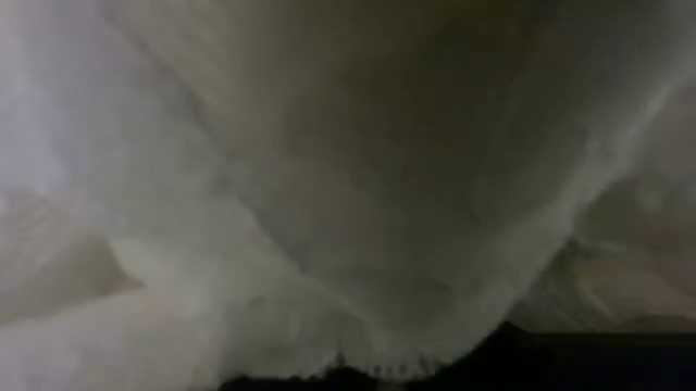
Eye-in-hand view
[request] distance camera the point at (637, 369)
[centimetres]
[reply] The point at (637, 369) lies at roughly 3.7 centimetres from the camera.
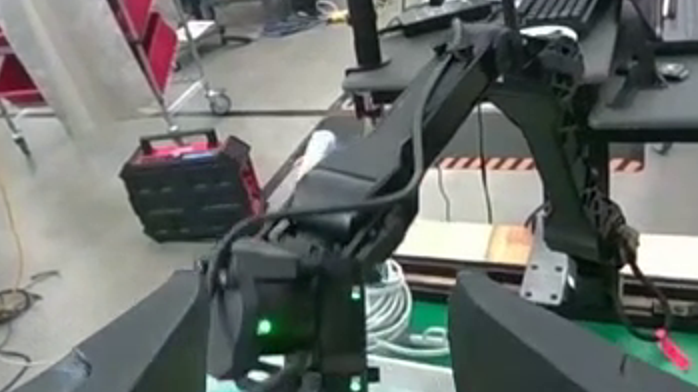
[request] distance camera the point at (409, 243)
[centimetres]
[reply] The point at (409, 243) lies at roughly 102.2 centimetres from the camera.
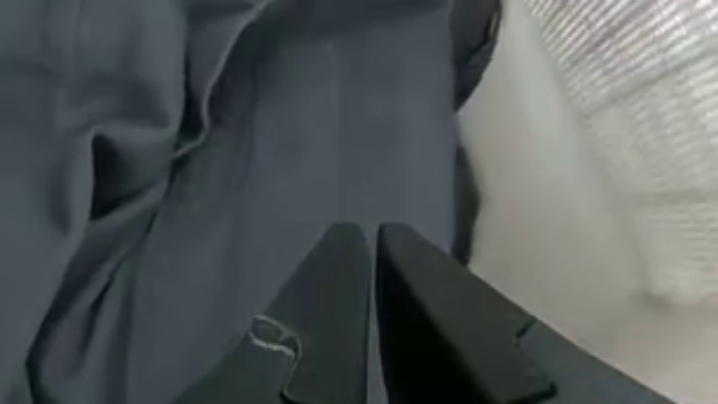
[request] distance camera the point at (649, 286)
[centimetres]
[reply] The point at (649, 286) lies at roughly 32.6 centimetres from the camera.
